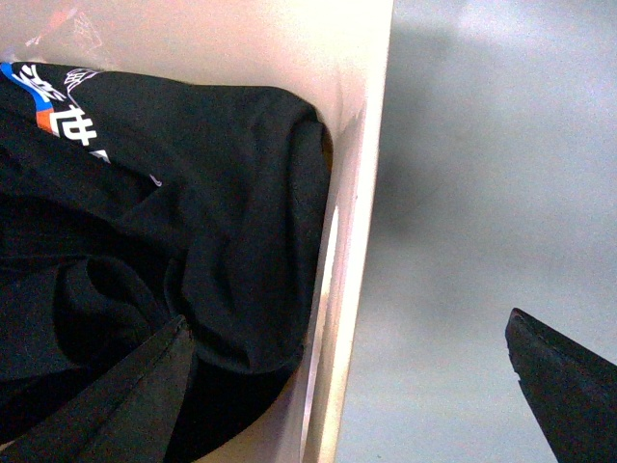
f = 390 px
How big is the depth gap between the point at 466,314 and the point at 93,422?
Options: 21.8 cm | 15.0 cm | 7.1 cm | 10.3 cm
21.8 cm

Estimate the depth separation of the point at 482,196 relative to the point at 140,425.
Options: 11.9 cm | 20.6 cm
20.6 cm

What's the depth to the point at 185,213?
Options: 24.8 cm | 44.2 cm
24.8 cm

